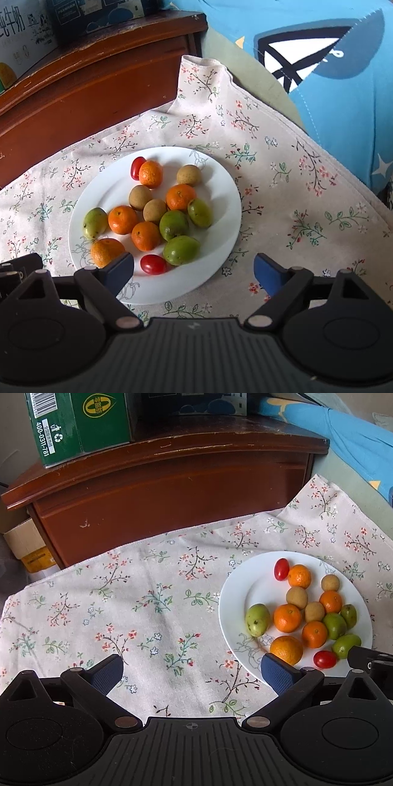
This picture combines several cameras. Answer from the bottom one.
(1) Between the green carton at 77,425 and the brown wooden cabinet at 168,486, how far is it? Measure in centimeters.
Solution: 15.3 cm
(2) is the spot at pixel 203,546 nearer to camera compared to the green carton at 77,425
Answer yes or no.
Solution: no
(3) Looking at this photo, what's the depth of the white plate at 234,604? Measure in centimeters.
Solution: 26.5 cm
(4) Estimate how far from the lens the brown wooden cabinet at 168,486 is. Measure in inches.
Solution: 11.4 in
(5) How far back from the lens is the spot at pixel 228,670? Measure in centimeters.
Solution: 22.7 cm
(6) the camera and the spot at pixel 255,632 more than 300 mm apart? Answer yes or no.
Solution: no
